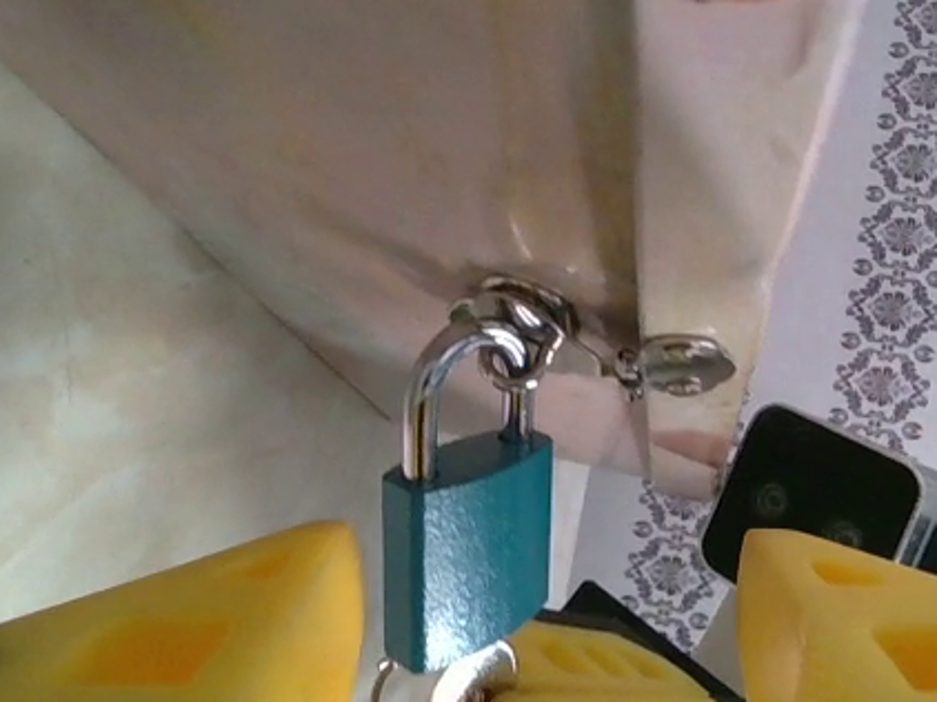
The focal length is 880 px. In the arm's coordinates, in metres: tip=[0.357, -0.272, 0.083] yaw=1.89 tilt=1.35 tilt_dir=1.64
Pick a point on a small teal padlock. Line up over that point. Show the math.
Small teal padlock: at (467, 545)
Spot straight below the gripper: (18, 448)
Error right in the picture ≈ 0.007 m
Error up in the picture ≈ -0.011 m
Picture right, in the arm's axes = (cos(yaw), sin(yaw)) = (cos(1.89), sin(1.89)) = (-0.314, 0.949)
Picture up, in the arm's axes = (-sin(yaw), cos(yaw)) = (-0.949, -0.314)
Move = error right × picture right + error up × picture up = 0.007 × (-0.314, 0.949) + (-0.011) × (-0.949, -0.314) = (0.008, 0.010) m
Goal = tip + move = (0.357, -0.272) + (0.008, 0.010) = (0.365, -0.262) m
Length of the move = √(0.008² + 0.010²) = 0.013 m
Lined up before moving (within 0.02 m)? 0.013 < 0.02, so yes
